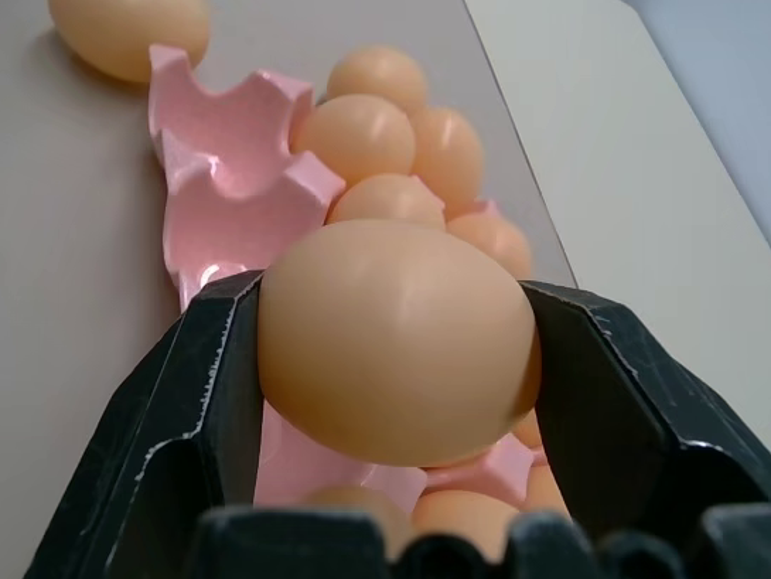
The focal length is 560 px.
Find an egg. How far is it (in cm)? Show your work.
Pixel: (120, 2)
Edges: (53, 16), (208, 16)
Apparent span = 208 - 53 = 155 px
Real span ≈ 4.7 cm
Distance from the camera = focal length * real span / apparent span = 560 * 4.7 / 155 = 17.0 cm
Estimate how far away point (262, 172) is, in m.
0.177
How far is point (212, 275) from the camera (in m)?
0.159
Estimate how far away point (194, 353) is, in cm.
6.9
